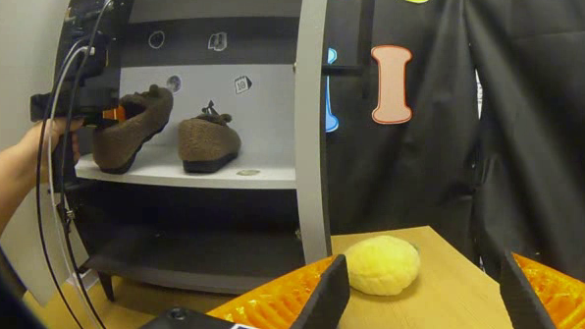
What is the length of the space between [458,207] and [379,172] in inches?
13.65

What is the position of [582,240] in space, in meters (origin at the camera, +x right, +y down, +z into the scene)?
(0.739, 0.277, 0.555)

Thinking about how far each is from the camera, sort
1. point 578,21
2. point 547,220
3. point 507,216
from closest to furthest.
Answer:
1. point 578,21
2. point 547,220
3. point 507,216

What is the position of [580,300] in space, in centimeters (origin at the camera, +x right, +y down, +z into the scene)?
(9.1, 6.2, 6.6)

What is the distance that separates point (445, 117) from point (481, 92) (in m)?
0.17

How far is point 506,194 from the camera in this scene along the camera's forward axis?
848mm

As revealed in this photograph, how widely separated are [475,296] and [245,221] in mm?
550

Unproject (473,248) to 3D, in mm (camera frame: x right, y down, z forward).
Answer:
(637, 383, 989)

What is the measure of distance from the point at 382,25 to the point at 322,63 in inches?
36.30

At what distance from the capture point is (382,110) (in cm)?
95.9

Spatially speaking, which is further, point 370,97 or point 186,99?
point 370,97

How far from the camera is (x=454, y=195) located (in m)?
1.03

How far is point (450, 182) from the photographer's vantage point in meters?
1.02

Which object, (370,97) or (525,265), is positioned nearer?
(525,265)

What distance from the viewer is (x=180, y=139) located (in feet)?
1.57

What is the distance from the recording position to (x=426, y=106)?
990mm

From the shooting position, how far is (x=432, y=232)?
3.171 ft

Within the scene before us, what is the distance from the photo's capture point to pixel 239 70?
71.0 cm

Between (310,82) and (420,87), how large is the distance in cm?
93.7

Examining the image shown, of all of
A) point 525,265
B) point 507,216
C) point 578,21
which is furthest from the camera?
point 507,216

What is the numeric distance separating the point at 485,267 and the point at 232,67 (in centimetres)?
108.0

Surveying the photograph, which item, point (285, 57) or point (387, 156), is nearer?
point (285, 57)

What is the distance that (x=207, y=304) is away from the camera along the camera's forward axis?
1.889 feet
